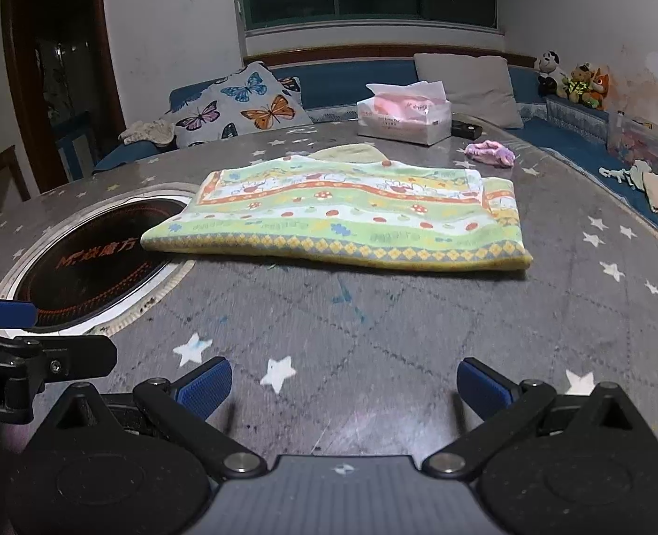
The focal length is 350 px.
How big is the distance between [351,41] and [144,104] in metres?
1.463

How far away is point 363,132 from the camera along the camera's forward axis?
514 millimetres

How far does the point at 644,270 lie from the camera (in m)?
0.209

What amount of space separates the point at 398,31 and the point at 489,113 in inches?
41.11

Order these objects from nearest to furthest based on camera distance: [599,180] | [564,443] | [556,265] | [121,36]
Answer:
[564,443]
[556,265]
[599,180]
[121,36]

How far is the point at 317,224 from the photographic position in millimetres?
254

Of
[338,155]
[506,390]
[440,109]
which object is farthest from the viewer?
[440,109]

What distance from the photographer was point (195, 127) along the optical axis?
4.729 feet

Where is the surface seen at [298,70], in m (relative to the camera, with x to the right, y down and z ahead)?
(-0.175, -1.076, 1.693)

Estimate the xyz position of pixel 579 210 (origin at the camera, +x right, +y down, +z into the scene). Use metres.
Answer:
(0.259, -0.061, 0.291)

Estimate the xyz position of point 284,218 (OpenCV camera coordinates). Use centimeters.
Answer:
(-3.4, -3.8, 26.4)

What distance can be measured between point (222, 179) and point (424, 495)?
384mm

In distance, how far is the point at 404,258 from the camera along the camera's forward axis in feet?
0.760

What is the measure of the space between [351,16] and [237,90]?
1397 millimetres

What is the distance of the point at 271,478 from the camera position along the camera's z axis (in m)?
0.052

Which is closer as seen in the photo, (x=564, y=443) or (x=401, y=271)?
(x=564, y=443)

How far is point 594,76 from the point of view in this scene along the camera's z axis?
1.405m

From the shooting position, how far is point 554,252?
24.0cm

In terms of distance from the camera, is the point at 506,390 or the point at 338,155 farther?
the point at 338,155

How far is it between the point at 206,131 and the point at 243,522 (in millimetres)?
1633

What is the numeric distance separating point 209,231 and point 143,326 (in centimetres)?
9.0

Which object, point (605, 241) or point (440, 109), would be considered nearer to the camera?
point (605, 241)

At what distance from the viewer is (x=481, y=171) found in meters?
0.380
